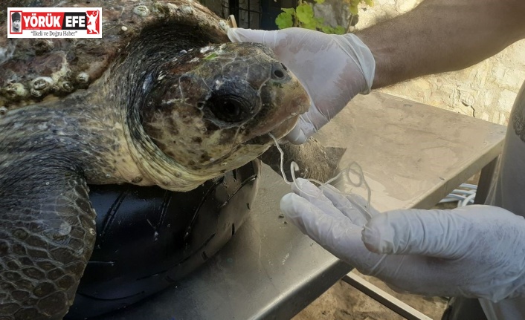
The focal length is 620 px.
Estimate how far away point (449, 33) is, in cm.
68.3
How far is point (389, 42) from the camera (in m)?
0.667
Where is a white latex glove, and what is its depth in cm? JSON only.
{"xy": [318, 69], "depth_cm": 62.6}
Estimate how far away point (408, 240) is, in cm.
43.4
